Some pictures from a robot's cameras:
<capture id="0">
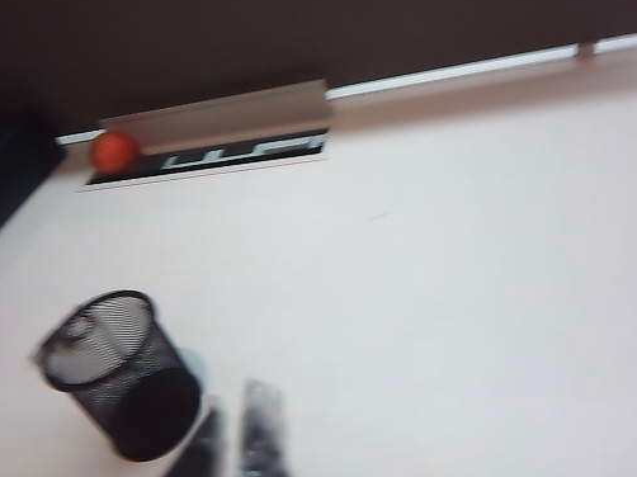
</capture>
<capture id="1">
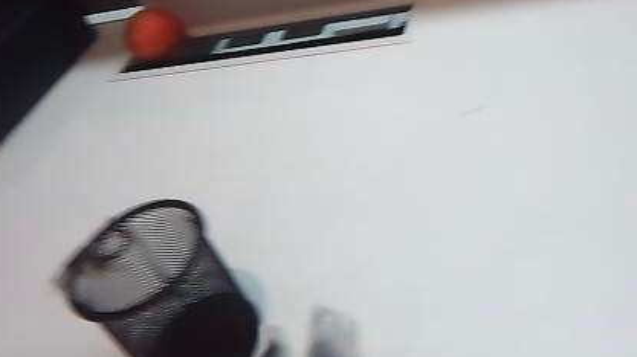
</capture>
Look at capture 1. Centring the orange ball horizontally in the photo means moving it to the right.
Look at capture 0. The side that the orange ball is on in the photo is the left.
